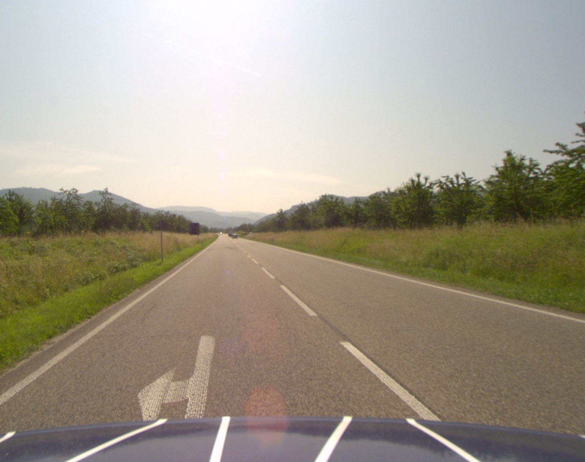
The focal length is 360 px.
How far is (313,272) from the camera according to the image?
15.1m

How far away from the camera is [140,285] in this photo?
11346 millimetres

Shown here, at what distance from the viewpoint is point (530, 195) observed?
89.7 ft

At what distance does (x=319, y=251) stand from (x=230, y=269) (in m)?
10.8

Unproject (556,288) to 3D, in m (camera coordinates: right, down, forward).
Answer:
(6.34, 1.45, 10.31)

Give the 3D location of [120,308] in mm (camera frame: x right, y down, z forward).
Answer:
(-4184, 1884, 7985)

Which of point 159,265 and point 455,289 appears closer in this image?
point 455,289

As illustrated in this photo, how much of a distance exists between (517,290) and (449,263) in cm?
523

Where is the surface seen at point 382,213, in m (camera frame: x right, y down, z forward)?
(12.05, -2.39, 54.48)

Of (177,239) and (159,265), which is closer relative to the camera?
(159,265)

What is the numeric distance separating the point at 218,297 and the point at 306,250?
21.3 meters

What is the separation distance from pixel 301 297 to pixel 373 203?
5354cm

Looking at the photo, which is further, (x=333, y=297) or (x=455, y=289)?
(x=455, y=289)

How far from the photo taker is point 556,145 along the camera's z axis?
24.3 metres

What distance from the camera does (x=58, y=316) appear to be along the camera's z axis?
21.8ft

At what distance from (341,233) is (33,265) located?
80.7ft

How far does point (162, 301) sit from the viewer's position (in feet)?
29.4

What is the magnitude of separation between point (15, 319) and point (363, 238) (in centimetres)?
2152

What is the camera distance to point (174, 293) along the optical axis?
1017 centimetres

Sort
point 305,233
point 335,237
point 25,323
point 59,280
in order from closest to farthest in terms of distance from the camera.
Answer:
point 25,323 → point 59,280 → point 335,237 → point 305,233

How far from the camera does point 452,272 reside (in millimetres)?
14047

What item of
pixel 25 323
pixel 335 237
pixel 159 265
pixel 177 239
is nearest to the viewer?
pixel 25 323

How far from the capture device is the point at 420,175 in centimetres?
3594
